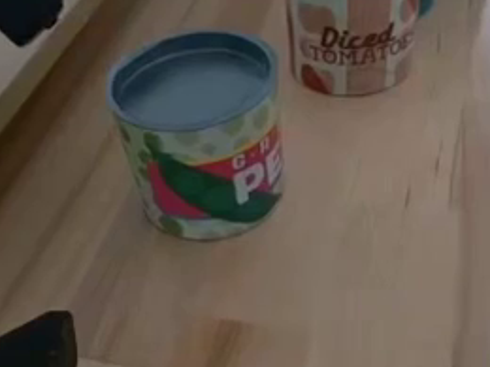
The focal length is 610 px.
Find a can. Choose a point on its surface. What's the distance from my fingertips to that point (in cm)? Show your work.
Where the fingertips would meet: pixel (302, 350), depth ≈ 11.0 cm
Can: pixel (193, 87), depth ≈ 23.4 cm
Ahead = object depth − fingertip depth = 23.4 − 11.0 = 12.4 cm
Right of the fingertips ≈ -3.0 cm
Down from the fingertips ≈ -7.9 cm
Total distance = √(ahead² + right² + down²) = √(12.4² + (-3.0)² + (-7.9)²) = 15.0 cm
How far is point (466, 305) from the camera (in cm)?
21.6
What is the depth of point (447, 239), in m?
0.236
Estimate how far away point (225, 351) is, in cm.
21.5
